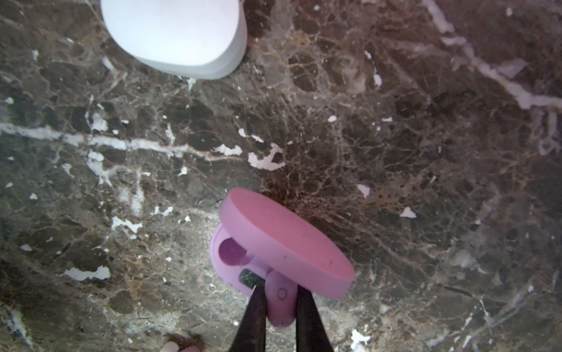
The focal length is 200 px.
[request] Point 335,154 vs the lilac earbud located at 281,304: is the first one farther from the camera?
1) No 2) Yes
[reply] 2
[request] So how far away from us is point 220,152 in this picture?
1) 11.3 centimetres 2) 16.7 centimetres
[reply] 1
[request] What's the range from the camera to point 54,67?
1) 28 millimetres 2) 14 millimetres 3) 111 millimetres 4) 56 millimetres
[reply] 3
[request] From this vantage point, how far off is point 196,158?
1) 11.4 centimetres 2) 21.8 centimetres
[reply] 1
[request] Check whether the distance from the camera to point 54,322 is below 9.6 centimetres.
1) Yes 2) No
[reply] 2
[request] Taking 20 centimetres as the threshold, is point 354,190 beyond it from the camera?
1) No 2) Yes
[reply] 1
